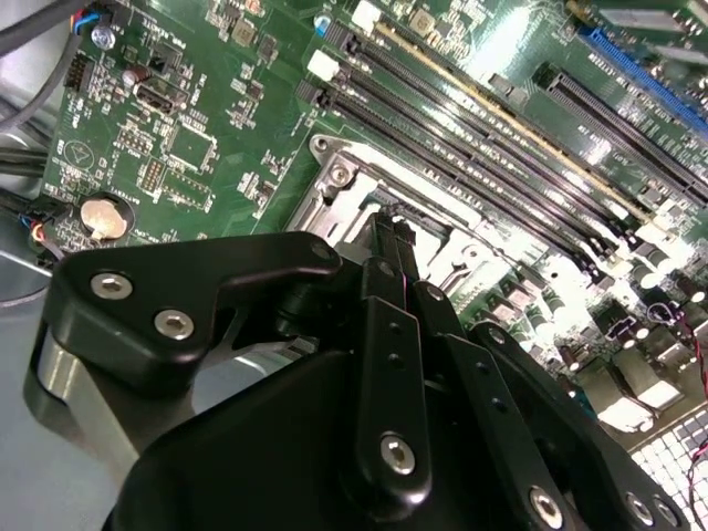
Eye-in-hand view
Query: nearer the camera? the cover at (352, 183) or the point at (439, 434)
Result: the point at (439, 434)
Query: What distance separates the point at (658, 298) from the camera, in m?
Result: 0.21 m
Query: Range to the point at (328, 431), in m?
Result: 0.07 m
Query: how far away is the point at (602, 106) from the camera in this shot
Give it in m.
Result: 0.16 m
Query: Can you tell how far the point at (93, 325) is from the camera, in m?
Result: 0.07 m
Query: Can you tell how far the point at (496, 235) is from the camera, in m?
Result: 0.20 m
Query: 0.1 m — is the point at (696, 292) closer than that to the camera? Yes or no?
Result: no
